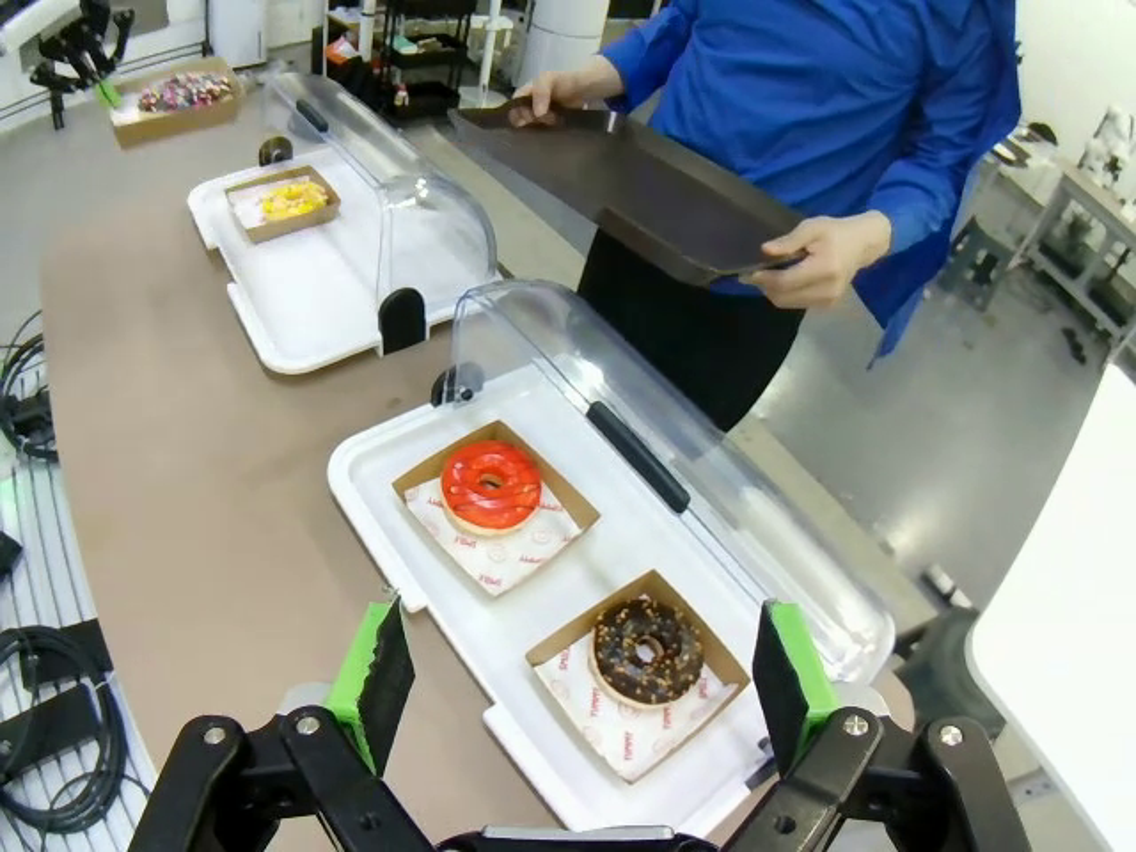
**Question:** Could you tell me the width of the red donut at pixel (490,480), in cm?
**Answer:** 8.6 centimetres

